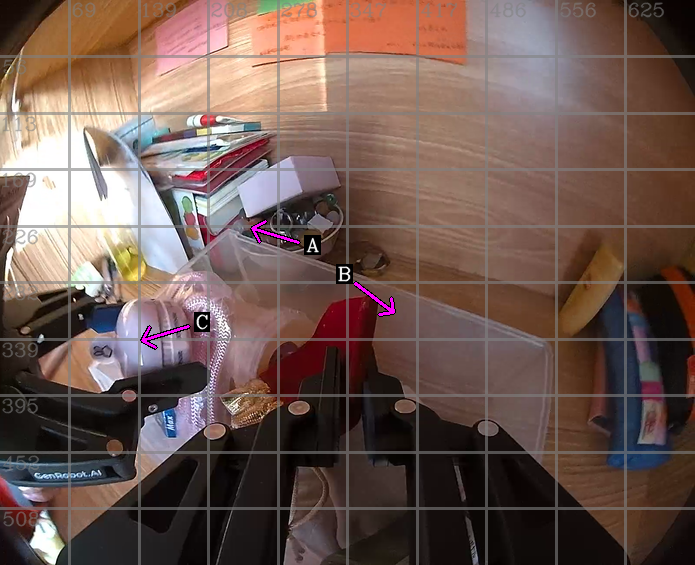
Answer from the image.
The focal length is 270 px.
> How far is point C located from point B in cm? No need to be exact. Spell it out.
sixteen centimetres
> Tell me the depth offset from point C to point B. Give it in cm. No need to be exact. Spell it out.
seven centimetres
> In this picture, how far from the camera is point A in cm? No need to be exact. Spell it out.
twenty-four centimetres
